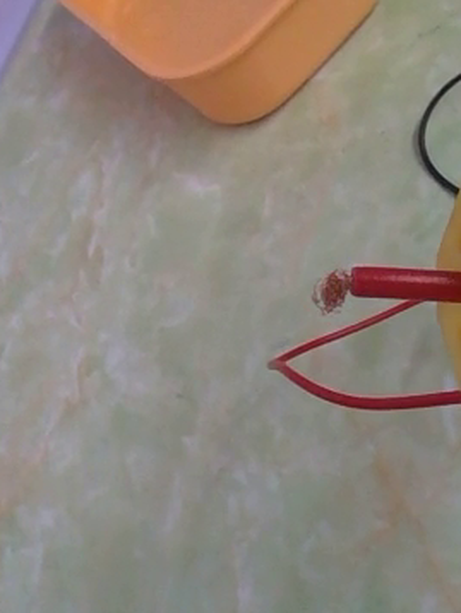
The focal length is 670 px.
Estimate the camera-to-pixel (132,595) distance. Roughly 12.8 inches from the viewpoint.
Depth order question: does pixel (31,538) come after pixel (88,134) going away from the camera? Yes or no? No.
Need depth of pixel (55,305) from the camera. 16.9 inches.
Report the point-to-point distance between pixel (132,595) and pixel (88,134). roughly 12.2 inches
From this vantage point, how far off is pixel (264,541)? 12.0 inches, roughly.
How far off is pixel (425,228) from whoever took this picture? About 12.7 inches.
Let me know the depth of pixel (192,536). It's 12.7 inches away.
